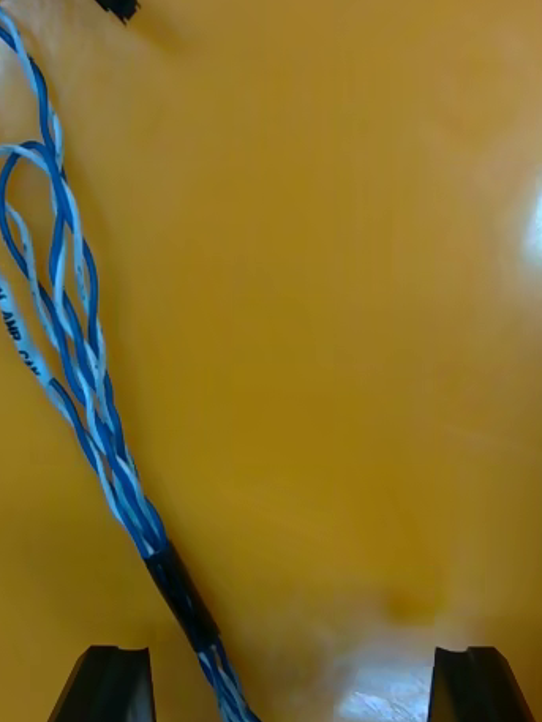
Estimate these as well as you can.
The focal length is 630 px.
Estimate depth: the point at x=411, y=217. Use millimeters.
96 mm, roughly.
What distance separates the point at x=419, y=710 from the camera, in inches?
That's 4.7 in.
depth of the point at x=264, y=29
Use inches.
Depth: 3.5 in.
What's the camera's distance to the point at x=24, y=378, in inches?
Depth: 4.0 in.
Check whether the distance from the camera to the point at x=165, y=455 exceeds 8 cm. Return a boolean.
True
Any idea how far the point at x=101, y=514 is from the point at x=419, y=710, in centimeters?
I get 7.2 cm.
